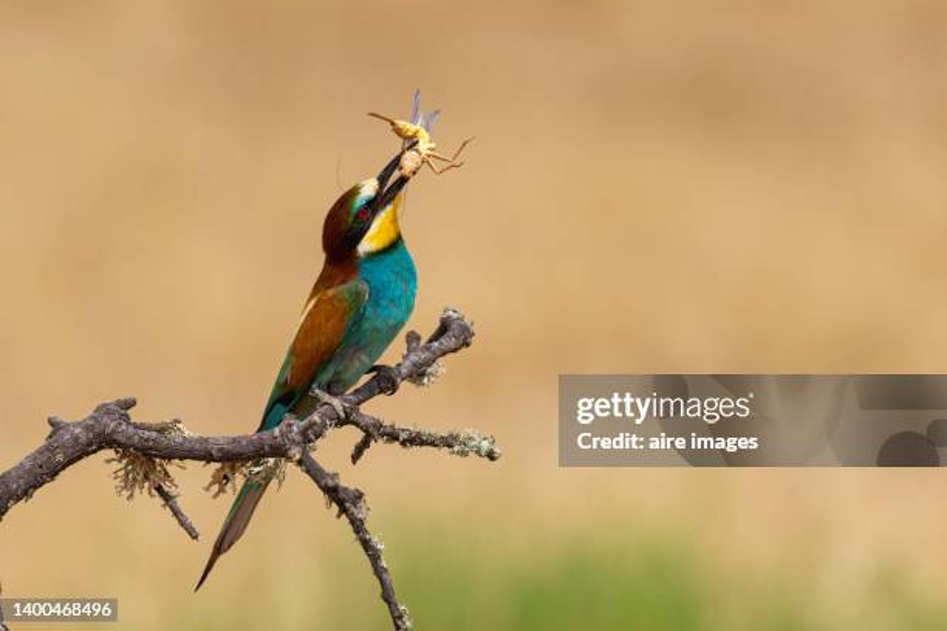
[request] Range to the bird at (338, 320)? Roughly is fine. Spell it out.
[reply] one hundred fifty-two centimetres
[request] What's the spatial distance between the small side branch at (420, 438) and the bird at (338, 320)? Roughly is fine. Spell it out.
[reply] twenty-three centimetres
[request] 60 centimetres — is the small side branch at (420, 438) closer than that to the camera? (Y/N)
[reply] N
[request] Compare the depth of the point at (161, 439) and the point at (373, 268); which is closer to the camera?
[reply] the point at (161, 439)
